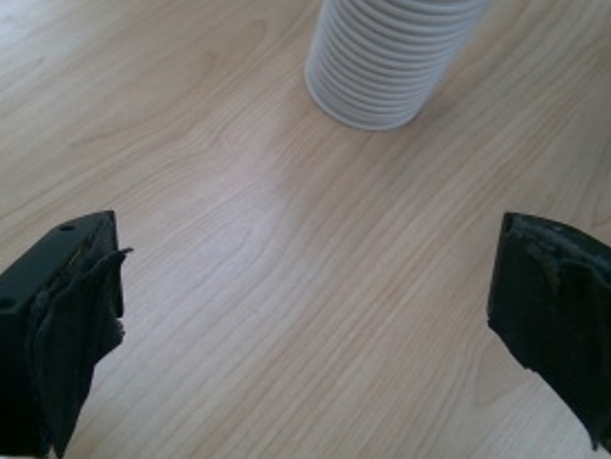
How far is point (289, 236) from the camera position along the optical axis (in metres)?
0.239

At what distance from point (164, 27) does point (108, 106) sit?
0.216 feet

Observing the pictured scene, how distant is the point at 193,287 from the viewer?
218 millimetres

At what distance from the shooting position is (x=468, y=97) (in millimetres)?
304

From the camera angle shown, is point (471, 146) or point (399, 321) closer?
point (399, 321)

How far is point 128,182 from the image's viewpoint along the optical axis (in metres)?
0.234

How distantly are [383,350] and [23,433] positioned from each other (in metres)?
0.177

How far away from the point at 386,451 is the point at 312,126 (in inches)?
6.53

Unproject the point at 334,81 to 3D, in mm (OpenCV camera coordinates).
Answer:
(15, -77, 257)

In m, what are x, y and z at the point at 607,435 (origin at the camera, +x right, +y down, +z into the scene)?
(0.043, 0.030, 0.074)

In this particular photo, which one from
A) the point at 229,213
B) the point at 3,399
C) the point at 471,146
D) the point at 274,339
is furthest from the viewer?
the point at 471,146

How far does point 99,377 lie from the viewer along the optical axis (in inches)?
7.60

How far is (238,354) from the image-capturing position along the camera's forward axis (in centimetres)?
20.9

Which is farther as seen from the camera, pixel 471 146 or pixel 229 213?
pixel 471 146

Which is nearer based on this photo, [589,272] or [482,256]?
[589,272]

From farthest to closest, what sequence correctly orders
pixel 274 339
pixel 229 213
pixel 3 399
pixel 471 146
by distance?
pixel 471 146 → pixel 229 213 → pixel 274 339 → pixel 3 399

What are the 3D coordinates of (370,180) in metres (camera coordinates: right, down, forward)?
(0.034, -0.026, 0.263)

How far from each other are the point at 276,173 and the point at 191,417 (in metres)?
0.125

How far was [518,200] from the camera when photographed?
27.7cm

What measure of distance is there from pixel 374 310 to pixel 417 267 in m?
0.033

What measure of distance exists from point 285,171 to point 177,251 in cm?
7.1

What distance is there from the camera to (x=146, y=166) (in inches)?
9.42

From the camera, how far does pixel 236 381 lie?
204 millimetres
